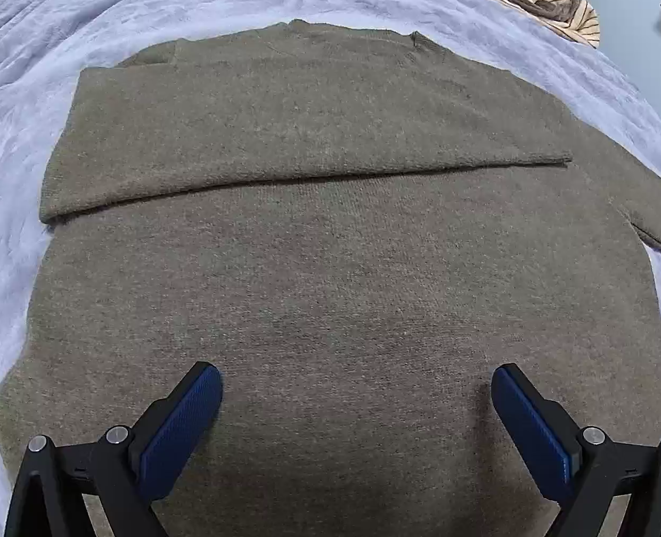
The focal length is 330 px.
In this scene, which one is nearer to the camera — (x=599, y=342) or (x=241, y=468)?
(x=241, y=468)

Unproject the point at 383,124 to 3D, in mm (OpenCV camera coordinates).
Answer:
(33, -93, 195)

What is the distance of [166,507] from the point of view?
0.088 m

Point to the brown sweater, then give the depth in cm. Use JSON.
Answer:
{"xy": [342, 280], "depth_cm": 13.9}

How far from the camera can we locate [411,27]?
0.918 ft

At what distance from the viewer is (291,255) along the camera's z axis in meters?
0.142

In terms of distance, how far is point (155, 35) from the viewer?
232mm

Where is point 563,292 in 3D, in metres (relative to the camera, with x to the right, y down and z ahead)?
(0.130, 0.014, 0.151)

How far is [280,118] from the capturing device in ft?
0.613

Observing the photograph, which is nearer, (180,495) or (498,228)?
(180,495)

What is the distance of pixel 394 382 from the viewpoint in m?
0.120

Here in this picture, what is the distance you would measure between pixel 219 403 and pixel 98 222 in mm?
115

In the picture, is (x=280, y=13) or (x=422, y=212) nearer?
(x=422, y=212)

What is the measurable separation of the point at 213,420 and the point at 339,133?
0.164m

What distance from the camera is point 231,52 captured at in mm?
222

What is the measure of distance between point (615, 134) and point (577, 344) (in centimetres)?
33.6

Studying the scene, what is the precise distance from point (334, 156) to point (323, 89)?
2.86 inches

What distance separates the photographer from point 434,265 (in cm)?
14.7
